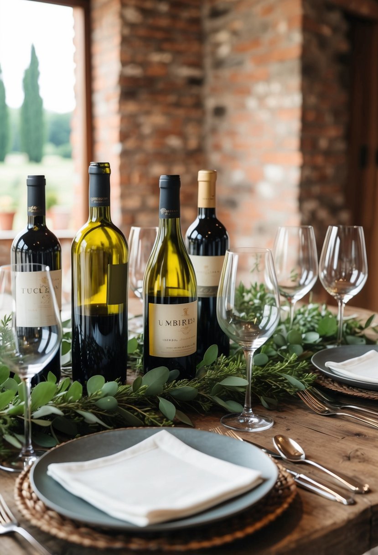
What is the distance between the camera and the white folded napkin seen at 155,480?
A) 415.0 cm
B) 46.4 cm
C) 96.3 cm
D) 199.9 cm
C) 96.3 cm

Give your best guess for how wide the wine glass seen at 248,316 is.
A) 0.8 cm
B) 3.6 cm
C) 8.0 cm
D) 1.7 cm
C) 8.0 cm

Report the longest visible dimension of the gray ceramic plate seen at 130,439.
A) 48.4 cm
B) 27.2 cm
B) 27.2 cm

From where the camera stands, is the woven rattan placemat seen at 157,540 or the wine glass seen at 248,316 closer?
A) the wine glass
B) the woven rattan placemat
B) the woven rattan placemat

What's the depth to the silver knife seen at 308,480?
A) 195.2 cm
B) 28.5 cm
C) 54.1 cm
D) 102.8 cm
D) 102.8 cm

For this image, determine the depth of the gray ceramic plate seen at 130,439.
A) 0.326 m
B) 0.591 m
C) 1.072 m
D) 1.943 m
C) 1.072 m

